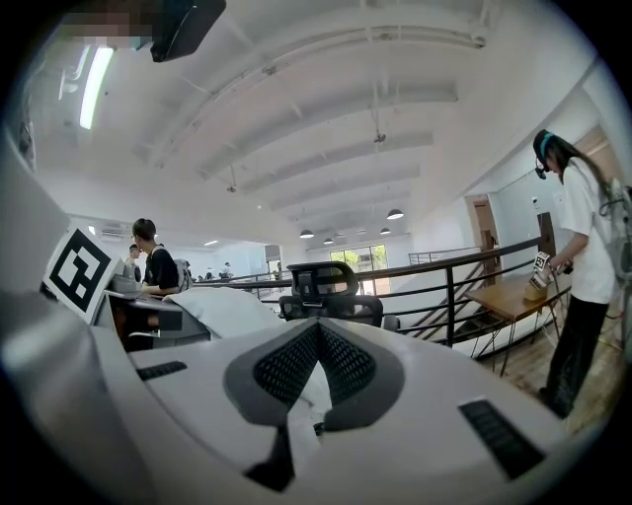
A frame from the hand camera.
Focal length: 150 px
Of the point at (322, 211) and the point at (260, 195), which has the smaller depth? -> the point at (260, 195)
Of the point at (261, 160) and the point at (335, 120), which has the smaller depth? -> the point at (335, 120)
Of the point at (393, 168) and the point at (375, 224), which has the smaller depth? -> the point at (393, 168)
